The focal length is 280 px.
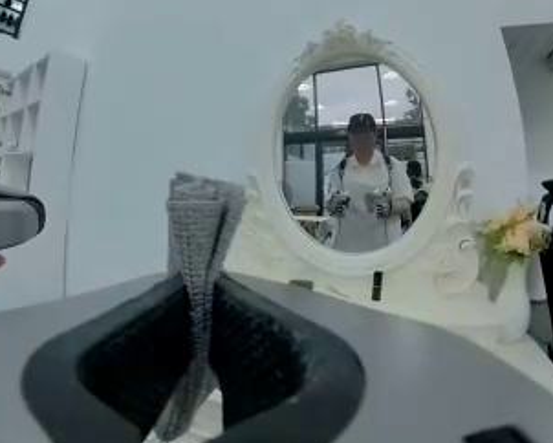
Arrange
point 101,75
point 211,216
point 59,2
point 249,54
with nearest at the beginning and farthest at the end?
point 211,216 → point 249,54 → point 101,75 → point 59,2

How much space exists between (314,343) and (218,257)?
49 mm

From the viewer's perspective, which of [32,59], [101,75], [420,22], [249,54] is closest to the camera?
[420,22]

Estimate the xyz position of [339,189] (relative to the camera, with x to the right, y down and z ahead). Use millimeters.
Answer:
(186, -88, 830)

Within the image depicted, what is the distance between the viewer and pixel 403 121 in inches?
29.43

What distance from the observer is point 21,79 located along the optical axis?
1244 mm

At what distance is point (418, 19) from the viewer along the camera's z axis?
66.4 centimetres

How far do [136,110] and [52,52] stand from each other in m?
0.767

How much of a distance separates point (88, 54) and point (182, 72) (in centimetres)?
91.1

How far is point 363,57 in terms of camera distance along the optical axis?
737mm

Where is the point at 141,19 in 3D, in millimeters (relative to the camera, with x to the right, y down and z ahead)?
(-670, -1027, 1057)

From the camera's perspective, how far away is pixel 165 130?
1018 mm

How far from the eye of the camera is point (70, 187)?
132.3 centimetres

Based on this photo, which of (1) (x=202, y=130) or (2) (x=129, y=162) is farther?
(2) (x=129, y=162)

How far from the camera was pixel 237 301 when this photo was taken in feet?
0.325

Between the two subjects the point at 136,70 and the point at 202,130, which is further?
the point at 136,70

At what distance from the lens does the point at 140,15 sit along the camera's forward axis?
1.063 m

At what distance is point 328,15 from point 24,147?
68.03 inches

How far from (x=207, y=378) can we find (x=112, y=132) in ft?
4.498

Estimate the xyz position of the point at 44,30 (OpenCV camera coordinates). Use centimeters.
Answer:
(-210.6, -166.3, 155.5)

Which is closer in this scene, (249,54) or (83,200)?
(249,54)

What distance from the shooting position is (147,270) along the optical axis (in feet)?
3.577

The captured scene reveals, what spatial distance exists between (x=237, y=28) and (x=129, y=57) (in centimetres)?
65.8
